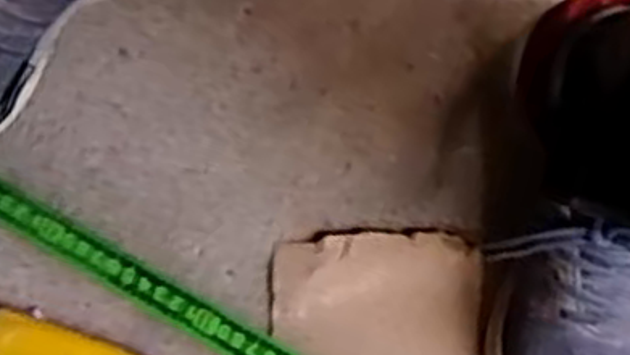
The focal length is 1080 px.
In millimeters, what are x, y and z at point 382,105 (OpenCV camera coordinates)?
(42, -44, 669)

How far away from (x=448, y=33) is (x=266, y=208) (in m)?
0.159

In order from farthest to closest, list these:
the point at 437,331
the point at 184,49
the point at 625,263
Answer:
the point at 184,49 > the point at 437,331 > the point at 625,263

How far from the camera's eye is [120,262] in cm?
60.0

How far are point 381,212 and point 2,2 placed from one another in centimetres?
24.9

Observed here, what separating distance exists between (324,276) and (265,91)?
0.124 m

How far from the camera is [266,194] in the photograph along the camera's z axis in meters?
0.656

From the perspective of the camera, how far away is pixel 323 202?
2.139 ft

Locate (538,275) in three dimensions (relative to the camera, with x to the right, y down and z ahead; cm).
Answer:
(11.8, 5.1, 57.1)

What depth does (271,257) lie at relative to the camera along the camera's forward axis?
64.3 cm

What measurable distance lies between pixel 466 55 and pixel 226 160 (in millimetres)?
162

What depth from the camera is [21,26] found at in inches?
24.43

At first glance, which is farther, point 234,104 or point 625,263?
point 234,104

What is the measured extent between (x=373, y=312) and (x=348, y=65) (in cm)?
15.7

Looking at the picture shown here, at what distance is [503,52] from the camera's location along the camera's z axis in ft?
2.196

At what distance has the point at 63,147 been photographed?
2.177ft

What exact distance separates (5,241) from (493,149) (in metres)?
0.298

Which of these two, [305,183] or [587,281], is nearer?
[587,281]

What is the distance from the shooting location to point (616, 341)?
563 mm

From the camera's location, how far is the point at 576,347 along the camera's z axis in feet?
1.857

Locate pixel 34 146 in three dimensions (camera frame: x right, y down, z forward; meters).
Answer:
(-0.171, -0.019, 0.660)

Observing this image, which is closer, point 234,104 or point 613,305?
point 613,305

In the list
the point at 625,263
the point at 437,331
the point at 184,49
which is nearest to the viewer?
the point at 625,263
